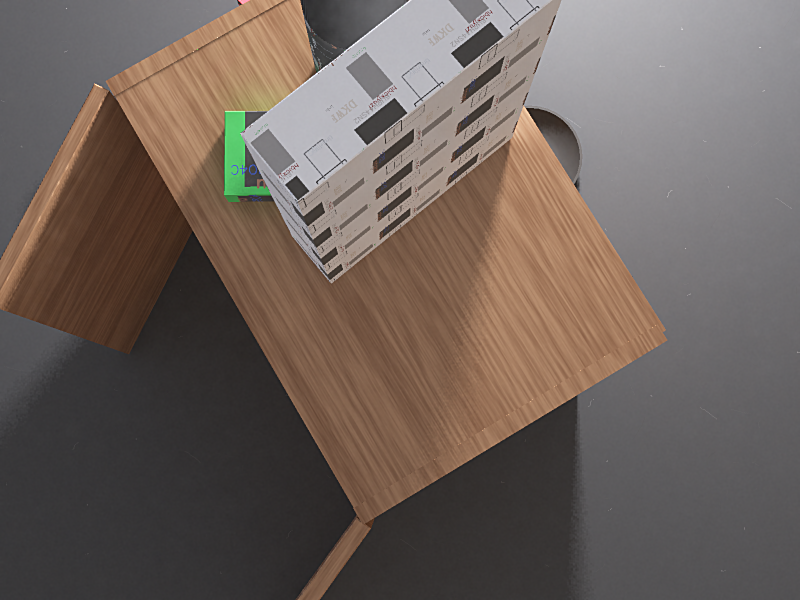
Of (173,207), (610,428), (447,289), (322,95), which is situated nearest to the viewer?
(322,95)

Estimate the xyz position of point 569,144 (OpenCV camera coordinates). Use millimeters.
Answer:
(211, -193, 1336)

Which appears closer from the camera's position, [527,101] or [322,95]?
[322,95]

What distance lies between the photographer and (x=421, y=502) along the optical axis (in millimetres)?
1293

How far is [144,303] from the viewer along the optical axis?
1280mm

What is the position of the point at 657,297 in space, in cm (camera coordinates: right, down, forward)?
(31.8, -0.3, 132.7)

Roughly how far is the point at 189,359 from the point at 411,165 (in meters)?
0.68

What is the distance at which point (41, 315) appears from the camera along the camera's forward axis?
98.4 centimetres

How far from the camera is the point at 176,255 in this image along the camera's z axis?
1317 mm

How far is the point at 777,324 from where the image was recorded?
1.32 meters

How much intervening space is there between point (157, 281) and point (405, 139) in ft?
2.35

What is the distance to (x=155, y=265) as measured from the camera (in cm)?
125.3

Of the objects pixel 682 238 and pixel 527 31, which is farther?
pixel 682 238

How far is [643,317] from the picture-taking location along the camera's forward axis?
874 millimetres

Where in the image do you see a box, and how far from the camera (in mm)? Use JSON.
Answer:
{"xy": [397, 121], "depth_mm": 595}

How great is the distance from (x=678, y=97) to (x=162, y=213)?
2.164ft

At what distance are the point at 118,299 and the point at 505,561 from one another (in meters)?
0.55

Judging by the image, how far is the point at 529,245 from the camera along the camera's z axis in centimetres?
88.2
